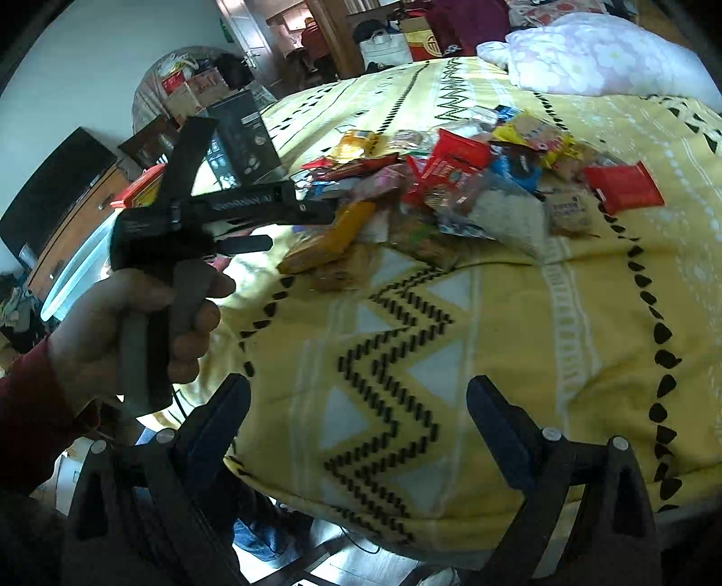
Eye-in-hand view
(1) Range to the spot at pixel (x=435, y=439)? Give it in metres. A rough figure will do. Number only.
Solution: 0.14
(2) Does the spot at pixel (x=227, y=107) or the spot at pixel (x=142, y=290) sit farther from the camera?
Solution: spot at pixel (x=227, y=107)
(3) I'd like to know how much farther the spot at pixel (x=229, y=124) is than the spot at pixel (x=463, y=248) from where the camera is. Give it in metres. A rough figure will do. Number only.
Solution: 0.12
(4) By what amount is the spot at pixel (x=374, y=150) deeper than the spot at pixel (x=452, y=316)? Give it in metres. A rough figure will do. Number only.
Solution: 0.22
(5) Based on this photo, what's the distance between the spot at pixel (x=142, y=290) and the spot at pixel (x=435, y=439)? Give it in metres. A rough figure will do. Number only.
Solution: 0.18
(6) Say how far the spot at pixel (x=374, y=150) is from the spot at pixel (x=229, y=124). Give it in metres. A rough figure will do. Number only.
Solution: 0.24
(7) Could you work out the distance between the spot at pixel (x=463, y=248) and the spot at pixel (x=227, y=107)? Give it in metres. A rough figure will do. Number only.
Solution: 0.41
